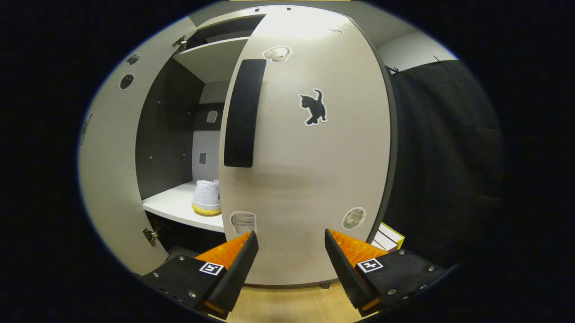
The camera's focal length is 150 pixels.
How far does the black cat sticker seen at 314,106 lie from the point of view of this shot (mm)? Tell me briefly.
About 166 mm.
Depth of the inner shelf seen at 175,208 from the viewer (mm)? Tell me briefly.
Maybe 221 mm.
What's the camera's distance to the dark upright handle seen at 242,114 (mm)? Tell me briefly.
Estimated at 128 mm.
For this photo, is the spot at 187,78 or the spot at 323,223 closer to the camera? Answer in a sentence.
The spot at 323,223 is closer.
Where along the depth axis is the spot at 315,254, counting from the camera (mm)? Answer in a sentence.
The camera is 193 mm from the spot at 315,254.
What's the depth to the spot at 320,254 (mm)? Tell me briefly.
Close to 193 mm.
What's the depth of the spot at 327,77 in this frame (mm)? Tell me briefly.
Looks like 162 mm.
